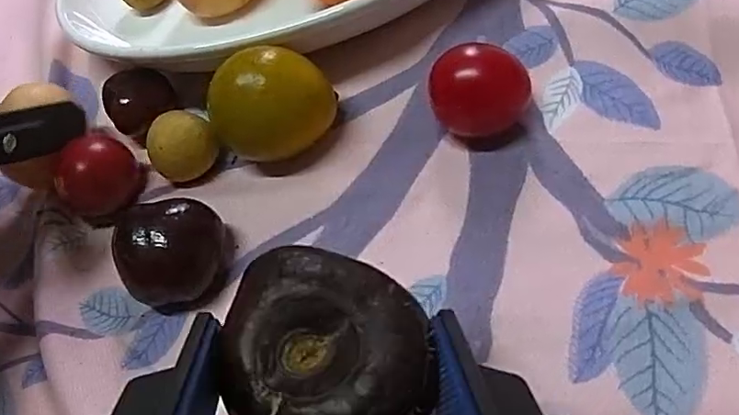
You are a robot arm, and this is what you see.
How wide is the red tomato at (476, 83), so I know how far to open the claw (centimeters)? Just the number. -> 3.2
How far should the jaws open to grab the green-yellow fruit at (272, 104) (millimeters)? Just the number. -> 40
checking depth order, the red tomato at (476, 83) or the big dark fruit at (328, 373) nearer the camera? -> big dark fruit
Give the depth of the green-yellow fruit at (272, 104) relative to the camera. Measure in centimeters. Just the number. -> 17.6
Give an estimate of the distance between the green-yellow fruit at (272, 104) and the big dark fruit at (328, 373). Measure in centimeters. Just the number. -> 9.6
